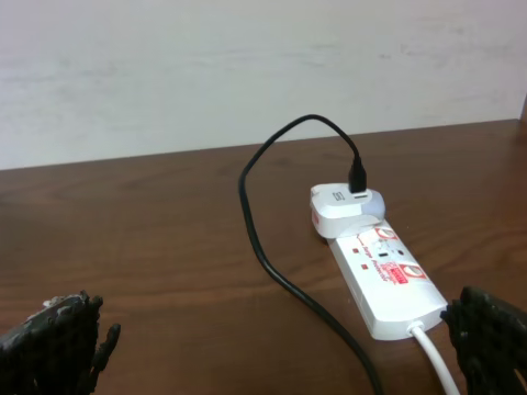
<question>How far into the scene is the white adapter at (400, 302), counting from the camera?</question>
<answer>27.9cm</answer>
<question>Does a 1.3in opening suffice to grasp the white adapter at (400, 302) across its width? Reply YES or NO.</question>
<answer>NO</answer>
